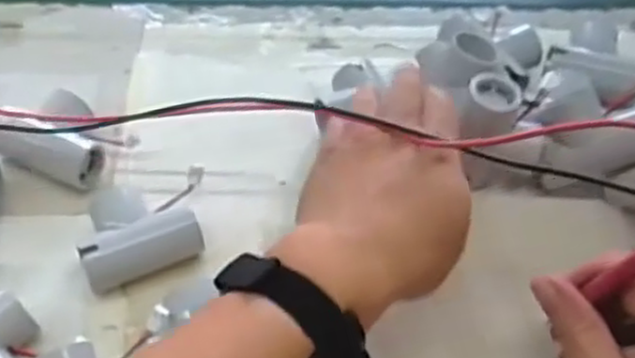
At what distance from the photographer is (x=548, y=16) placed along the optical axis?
24.32 inches

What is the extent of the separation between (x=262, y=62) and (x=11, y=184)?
0.687 feet

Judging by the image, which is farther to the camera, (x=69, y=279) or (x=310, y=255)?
(x=69, y=279)

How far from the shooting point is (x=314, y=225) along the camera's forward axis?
1.192 feet

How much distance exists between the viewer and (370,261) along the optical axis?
355 mm

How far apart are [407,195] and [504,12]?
0.922ft

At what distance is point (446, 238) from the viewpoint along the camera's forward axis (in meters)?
0.399

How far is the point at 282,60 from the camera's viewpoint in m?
0.594

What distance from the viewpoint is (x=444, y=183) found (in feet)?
1.320

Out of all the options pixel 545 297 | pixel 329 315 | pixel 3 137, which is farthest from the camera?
pixel 3 137

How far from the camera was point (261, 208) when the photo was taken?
0.514 meters

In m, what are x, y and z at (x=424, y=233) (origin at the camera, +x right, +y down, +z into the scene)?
(0.054, 0.028, 0.385)

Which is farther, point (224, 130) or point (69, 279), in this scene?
point (224, 130)

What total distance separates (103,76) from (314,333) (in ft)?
1.081

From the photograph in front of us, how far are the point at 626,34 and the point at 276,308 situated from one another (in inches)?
17.47

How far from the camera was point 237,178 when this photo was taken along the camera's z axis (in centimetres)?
53.2

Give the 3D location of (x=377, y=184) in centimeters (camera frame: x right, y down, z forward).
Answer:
(3.1, 0.3, 39.0)

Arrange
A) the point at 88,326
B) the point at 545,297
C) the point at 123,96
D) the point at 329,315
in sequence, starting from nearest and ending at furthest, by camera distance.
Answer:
the point at 329,315 → the point at 545,297 → the point at 88,326 → the point at 123,96

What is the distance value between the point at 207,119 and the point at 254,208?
0.084 metres

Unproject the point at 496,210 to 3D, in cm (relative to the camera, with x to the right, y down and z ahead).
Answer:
(12.4, 2.2, 52.5)

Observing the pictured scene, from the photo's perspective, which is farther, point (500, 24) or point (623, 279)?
point (500, 24)

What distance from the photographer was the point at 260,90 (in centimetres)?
57.9

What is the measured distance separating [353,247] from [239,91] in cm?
25.5
